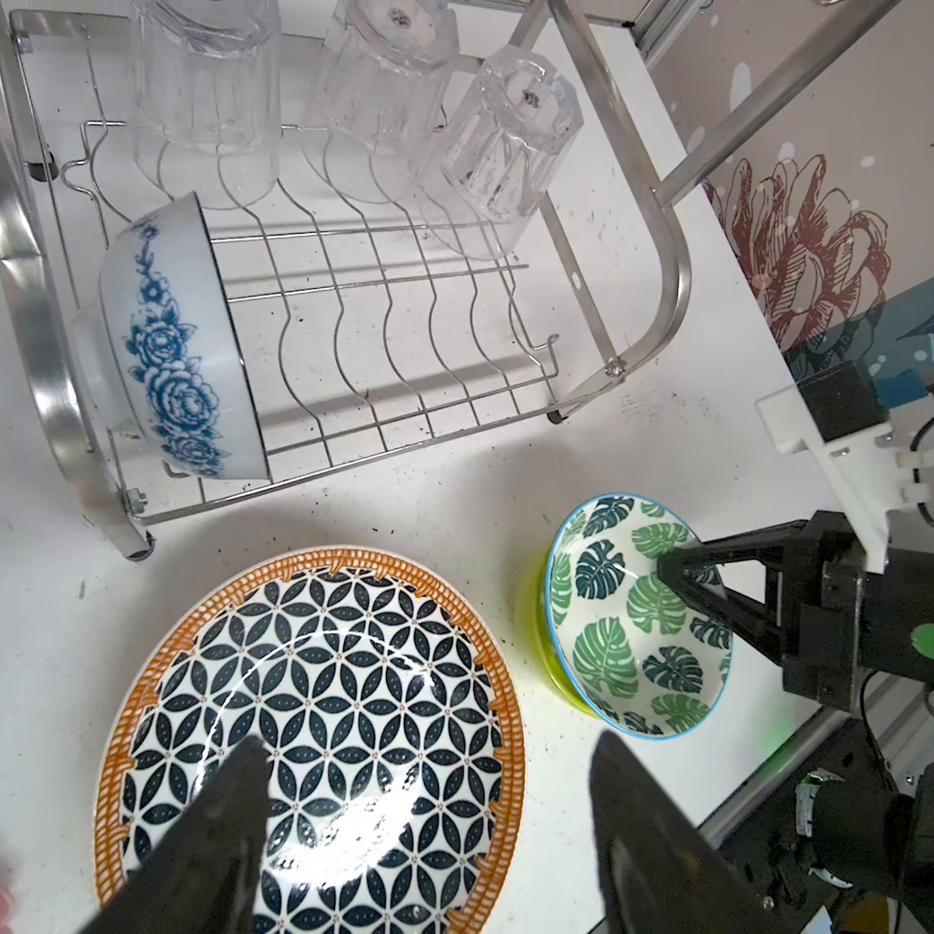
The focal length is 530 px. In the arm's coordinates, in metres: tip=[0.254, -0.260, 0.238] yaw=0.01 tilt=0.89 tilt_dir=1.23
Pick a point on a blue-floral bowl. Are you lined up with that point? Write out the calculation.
Blue-floral bowl: at (157, 338)
Spot straight below the gripper: (266, 695)
Gap right in the image ≈ -0.063 m
Gap up in the image ≈ 0.115 m
Image right, in the arm's axes = (cos(yaw), sin(yaw)) = (cos(0.01), sin(0.01)) = (1.000, 0.010)
Image up, in the arm's axes = (-sin(yaw), cos(yaw)) = (-0.010, 1.000)
Move = gap right · image right + gap up · image up = -0.063 · (1.000, 0.010) + 0.115 · (-0.010, 1.000) = (-0.064, 0.114) m
Target = tip + move = (0.254, -0.260) + (-0.064, 0.114) = (0.190, -0.146) m
Distance to move = √((-0.064)² + 0.114²) = 0.131 m
Lined up (within 0.02 m)? 0.131 ≥ 0.02, so no
